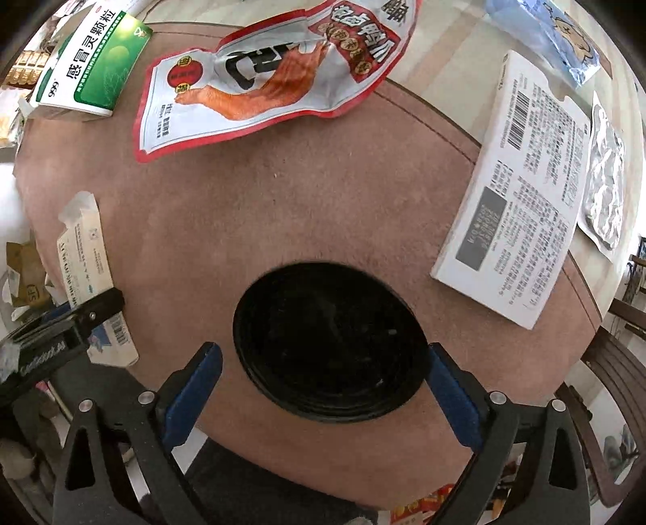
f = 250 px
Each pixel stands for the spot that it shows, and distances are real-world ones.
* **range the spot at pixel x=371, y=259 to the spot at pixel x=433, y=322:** 3.9 cm
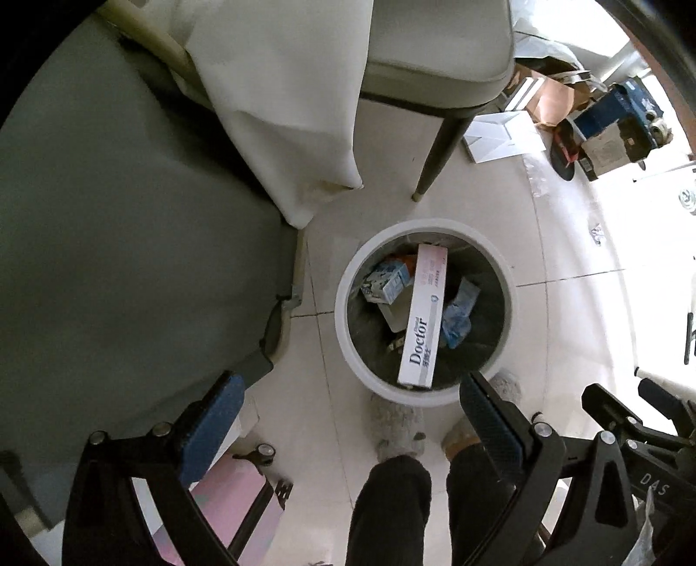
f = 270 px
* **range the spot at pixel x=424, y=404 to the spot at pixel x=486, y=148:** 58.9 cm
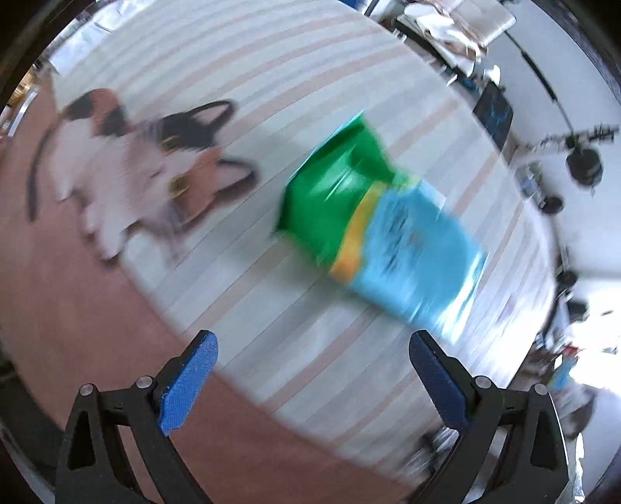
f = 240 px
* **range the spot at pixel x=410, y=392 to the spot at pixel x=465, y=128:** 44.6 cm
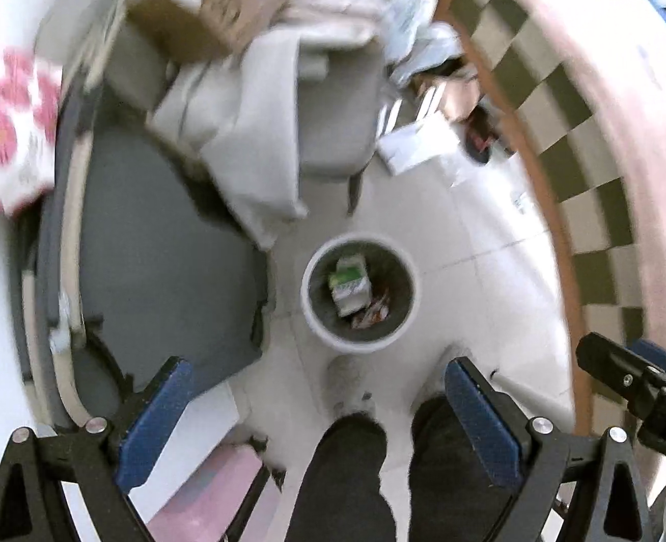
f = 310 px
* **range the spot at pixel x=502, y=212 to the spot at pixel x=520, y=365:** 50.2 cm
